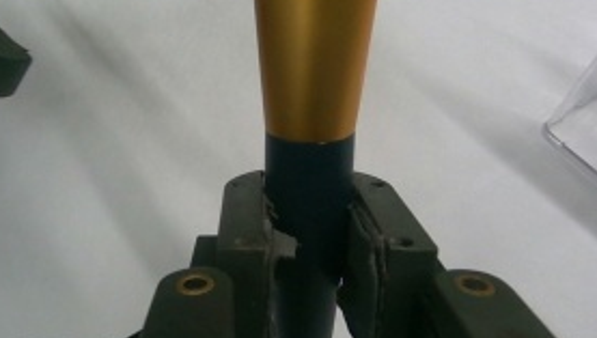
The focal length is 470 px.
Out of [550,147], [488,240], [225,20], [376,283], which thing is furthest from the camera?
[225,20]

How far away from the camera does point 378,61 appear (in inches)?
10.06

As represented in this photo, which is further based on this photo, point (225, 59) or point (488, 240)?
point (225, 59)

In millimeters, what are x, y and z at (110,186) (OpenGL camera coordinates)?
(-87, -8, -210)

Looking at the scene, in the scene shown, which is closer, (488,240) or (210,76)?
(488,240)

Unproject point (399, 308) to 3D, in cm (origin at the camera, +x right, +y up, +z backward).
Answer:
(1.6, -2.3, -7.6)

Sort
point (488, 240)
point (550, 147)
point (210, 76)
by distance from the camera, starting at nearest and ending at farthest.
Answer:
1. point (488, 240)
2. point (550, 147)
3. point (210, 76)

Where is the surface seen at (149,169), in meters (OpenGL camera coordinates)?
(-0.070, 0.000, -0.216)

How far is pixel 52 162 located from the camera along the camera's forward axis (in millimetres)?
217

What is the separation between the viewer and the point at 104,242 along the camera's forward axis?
0.640 ft

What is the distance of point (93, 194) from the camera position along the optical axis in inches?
8.17

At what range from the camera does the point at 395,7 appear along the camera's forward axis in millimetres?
279

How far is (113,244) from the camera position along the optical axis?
0.20m

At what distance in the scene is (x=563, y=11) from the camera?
27.8 cm

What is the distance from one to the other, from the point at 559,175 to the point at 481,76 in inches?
2.52

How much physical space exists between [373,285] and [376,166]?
146mm

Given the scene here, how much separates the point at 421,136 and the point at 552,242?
71mm

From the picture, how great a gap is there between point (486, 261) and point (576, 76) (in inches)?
4.74

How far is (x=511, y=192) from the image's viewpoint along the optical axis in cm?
21.3

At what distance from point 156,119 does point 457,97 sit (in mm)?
151

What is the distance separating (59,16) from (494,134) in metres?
0.25

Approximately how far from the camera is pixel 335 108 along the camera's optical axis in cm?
7.7

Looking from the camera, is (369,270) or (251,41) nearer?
(369,270)
